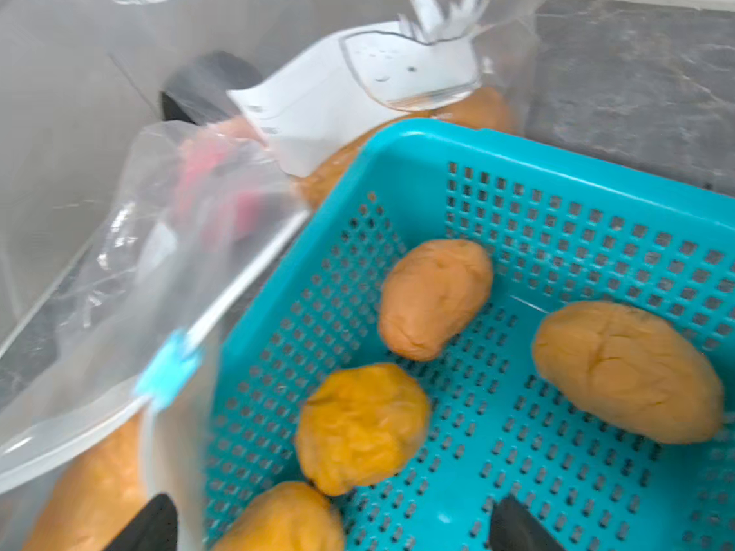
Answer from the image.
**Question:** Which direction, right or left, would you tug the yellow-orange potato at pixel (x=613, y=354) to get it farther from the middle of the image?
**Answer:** right

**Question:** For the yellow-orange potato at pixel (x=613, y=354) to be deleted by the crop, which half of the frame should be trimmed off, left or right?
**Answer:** right

